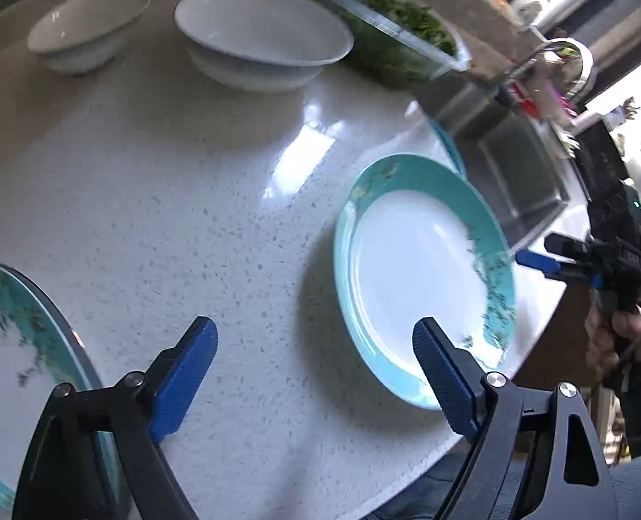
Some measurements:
Can you estimate how far the larger bowl near [264, 39] is from the surface at [142, 241]?
Answer: roughly 24.4 cm
When you look at this photo, can you tell me which of the two, the larger bowl near [264, 39] or the surface at [498, 387], is positioned farther away from the camera that took it?
Answer: the larger bowl near [264, 39]
Looking at this photo, what's the depth of the surface at [236, 143]?
Answer: roughly 19.7 cm
Q: distance between the surface at [309, 275] and the surface at [498, 387]?
Answer: roughly 14.7 cm
